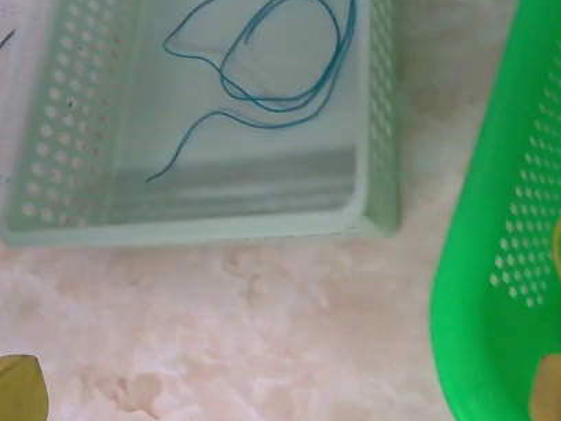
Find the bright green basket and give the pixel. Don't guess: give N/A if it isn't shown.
x=506, y=296
